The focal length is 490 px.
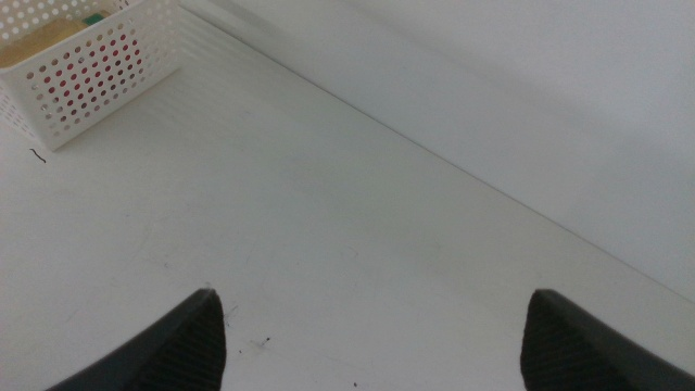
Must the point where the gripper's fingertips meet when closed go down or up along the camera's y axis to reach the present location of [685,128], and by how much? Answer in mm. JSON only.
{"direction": "up", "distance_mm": 97}

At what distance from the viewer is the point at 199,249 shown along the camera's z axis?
57.9 centimetres

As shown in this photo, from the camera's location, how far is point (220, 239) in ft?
1.937

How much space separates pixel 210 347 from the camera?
107mm

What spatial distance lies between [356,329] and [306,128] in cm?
30.4

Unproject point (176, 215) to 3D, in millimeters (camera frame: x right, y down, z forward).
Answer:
(-209, 25, 600)

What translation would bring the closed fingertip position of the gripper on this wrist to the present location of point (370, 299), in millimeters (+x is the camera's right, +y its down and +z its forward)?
(20, 90, 453)

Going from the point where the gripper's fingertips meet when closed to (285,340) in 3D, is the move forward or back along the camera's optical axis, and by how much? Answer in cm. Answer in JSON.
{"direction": "forward", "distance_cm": 41.2}

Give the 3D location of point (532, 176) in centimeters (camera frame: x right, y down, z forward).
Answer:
(24.4, -2.4, 65.0)

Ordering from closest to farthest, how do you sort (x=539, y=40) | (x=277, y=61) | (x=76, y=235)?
(x=539, y=40) → (x=76, y=235) → (x=277, y=61)

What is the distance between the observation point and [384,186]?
0.675 m

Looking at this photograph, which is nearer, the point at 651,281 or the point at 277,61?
the point at 651,281

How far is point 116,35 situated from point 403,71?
36.6 cm

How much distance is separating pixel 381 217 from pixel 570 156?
24.1 cm

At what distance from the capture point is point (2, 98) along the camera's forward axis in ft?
1.861

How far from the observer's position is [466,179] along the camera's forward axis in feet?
2.300

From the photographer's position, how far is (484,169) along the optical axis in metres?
0.693

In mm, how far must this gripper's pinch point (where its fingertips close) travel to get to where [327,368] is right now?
428

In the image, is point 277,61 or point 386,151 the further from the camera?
point 277,61

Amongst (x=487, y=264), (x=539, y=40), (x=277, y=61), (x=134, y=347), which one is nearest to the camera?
(x=134, y=347)

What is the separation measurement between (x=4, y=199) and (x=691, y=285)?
2.747 ft

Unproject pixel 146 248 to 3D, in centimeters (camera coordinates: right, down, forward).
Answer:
(-23.3, 6.2, 57.1)

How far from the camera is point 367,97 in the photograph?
0.739m

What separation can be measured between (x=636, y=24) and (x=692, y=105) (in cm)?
9.8

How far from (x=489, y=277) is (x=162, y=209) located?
0.411 meters

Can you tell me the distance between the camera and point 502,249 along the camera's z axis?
63.9 cm

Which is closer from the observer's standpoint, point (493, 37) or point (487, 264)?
point (493, 37)
